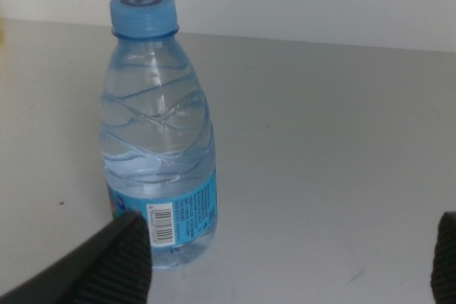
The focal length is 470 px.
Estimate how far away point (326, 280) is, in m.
0.296
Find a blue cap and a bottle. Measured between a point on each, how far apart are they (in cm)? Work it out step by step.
Blue cap: at (143, 16), depth ≈ 21.5 cm
Bottle: at (156, 134), depth ≈ 24.3 cm
Difference across the image ≈ 5.5 cm
Depth difference = 24.3 - 21.5 = 2.8 cm
Straight-line distance = sqrt(difference across the image^2 + depth difference^2) = sqrt(5.5^2 + 2.8^2) = 6.2 cm
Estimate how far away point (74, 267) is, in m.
0.087
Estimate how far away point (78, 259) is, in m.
0.090
